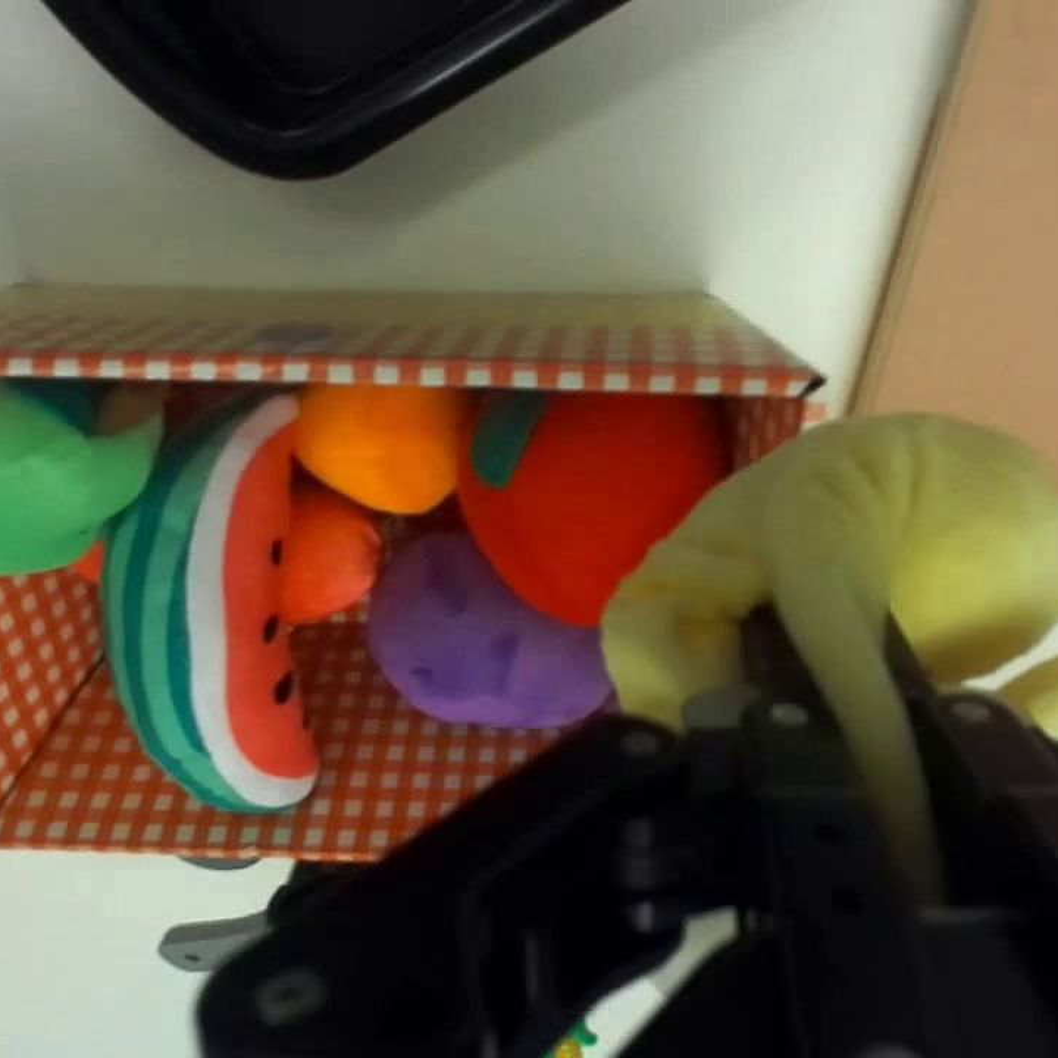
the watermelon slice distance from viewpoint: 0.30 metres.
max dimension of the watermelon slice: 0.12 metres.
